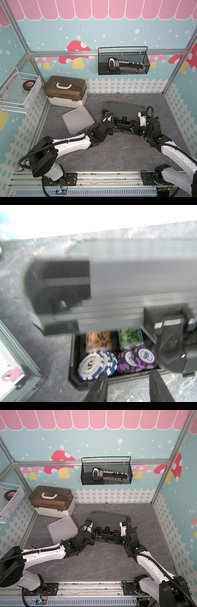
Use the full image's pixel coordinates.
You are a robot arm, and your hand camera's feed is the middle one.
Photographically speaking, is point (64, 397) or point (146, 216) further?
point (146, 216)

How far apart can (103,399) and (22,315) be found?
0.268 metres

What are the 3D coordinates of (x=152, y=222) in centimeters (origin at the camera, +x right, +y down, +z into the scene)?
(21.7, -30.5, 49.8)

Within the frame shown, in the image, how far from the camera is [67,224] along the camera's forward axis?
46.7 centimetres

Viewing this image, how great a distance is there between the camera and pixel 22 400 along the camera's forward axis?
0.696 feet

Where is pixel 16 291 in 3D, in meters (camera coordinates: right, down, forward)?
(-0.174, -0.025, 0.342)

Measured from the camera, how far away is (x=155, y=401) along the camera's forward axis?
0.220 feet

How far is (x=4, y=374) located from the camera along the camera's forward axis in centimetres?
18.9

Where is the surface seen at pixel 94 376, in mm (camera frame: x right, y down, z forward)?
(-4, 92, 183)

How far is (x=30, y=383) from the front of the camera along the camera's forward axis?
0.201 metres

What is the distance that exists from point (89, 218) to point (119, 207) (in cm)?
10.5

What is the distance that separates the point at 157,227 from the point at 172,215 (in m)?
0.118

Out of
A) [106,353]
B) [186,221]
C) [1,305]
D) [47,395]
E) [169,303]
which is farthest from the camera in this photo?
[186,221]

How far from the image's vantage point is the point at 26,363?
0.217m

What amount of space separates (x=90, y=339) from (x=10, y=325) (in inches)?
6.92

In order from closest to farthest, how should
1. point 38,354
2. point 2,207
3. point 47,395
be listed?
point 47,395 < point 38,354 < point 2,207

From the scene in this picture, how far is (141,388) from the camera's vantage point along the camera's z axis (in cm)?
20.7

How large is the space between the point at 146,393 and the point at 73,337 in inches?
5.70

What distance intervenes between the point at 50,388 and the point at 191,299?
237mm

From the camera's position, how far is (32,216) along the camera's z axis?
438 millimetres

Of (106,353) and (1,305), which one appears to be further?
(1,305)

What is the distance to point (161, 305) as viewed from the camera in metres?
0.091

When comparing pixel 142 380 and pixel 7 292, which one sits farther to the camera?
pixel 7 292
